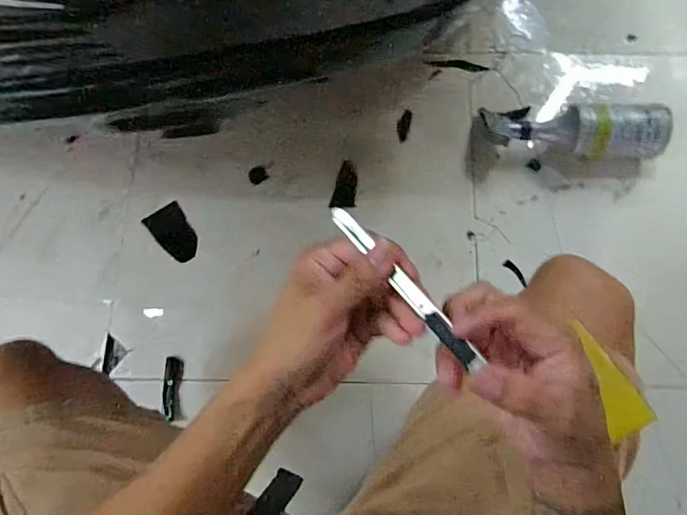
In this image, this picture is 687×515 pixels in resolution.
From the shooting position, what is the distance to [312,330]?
0.271 m

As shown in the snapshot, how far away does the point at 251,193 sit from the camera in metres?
0.807

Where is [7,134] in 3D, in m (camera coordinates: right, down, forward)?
(-0.580, -0.215, 0.839)

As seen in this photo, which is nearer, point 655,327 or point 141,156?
point 655,327

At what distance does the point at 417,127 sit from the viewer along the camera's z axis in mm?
812

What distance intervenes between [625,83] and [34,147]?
42.71 inches

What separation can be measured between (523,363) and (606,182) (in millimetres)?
631

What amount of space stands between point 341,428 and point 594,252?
0.504m

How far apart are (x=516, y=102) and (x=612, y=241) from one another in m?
0.301

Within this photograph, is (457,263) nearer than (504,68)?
Yes

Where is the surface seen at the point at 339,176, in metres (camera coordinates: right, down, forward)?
(-0.005, -0.144, 0.807)

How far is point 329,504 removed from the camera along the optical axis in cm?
68.3

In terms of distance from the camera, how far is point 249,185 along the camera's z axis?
0.812 m

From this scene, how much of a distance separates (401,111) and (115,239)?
545 mm

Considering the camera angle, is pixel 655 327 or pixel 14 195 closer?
pixel 655 327

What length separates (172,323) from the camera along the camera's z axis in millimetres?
765

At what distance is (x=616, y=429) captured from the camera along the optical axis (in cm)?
37.5

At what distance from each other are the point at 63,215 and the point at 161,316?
26.1 cm

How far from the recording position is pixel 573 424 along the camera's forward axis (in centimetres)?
23.6

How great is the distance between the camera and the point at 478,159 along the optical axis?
0.771m

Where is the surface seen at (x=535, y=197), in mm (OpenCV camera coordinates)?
(328, -103, 757)
